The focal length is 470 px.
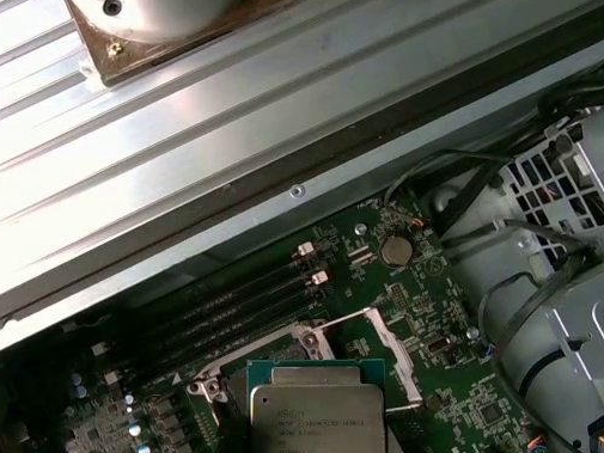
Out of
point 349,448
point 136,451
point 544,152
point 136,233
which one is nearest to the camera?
point 349,448

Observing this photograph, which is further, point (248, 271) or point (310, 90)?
point (310, 90)

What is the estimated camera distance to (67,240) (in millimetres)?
329

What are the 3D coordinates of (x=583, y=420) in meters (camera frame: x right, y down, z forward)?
(0.189, 0.130, 0.313)

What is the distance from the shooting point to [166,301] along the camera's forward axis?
31.5cm

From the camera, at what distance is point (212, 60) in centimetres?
34.6

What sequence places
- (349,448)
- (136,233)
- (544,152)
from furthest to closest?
(544,152), (136,233), (349,448)

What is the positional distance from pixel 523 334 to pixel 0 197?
379mm

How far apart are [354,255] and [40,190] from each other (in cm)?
22.8

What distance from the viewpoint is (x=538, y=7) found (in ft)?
1.15

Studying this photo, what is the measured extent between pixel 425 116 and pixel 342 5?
21.2 cm

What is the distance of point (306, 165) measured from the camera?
175mm

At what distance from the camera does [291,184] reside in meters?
0.17

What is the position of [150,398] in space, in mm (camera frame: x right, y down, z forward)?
(-101, 114, 305)

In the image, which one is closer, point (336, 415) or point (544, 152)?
point (336, 415)

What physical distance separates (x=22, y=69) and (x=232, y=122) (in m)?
0.16

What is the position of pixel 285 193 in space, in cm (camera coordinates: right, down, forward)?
(-0.6, -1.2, 17.1)

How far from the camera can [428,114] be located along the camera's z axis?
177 mm

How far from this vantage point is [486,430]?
0.997 feet

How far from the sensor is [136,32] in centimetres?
33.3

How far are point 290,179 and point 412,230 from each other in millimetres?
168

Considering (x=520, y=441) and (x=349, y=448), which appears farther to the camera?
(x=520, y=441)

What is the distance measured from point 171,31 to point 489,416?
1.109ft
